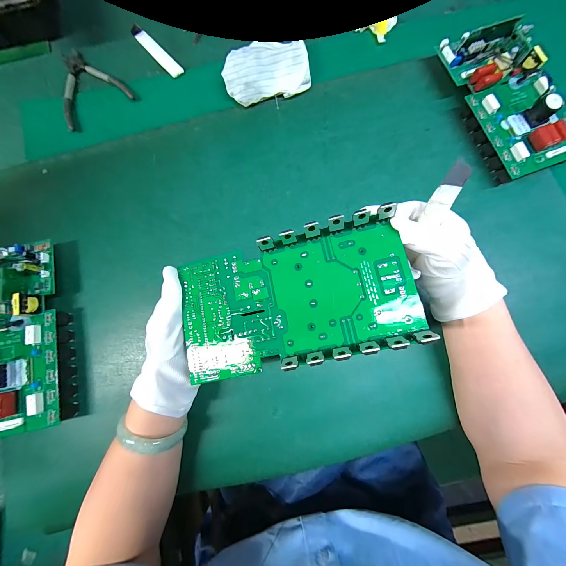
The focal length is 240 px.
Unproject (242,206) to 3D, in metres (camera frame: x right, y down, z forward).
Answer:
(-0.058, -0.110, 0.354)

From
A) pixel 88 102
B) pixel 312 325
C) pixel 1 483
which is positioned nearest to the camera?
pixel 312 325

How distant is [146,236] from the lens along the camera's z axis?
348mm

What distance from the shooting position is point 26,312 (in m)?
0.290

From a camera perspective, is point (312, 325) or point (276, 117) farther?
point (276, 117)

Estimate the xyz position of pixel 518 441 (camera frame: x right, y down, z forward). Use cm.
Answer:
(24.0, 16.1, 24.9)

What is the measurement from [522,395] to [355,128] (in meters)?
0.392

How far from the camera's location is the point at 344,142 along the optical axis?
368 mm

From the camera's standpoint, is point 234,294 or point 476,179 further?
point 476,179

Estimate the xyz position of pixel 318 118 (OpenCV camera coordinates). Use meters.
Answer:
(0.054, -0.253, 0.376)

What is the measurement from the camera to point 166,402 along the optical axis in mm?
248

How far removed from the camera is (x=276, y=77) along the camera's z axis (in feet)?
1.198

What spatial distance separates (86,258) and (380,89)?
1.650 ft

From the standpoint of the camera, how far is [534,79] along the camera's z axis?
1.119ft

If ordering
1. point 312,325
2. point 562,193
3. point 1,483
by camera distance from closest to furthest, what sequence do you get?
1. point 312,325
2. point 1,483
3. point 562,193

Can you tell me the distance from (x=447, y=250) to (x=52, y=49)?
0.675 meters

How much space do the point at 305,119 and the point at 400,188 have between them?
17.9cm

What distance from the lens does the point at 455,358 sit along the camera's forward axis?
0.284 m

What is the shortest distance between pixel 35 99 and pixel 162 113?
0.206m

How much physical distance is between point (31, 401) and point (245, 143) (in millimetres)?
425

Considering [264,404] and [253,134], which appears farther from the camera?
[253,134]

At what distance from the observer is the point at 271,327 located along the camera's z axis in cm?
24.2

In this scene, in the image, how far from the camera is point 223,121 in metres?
0.382
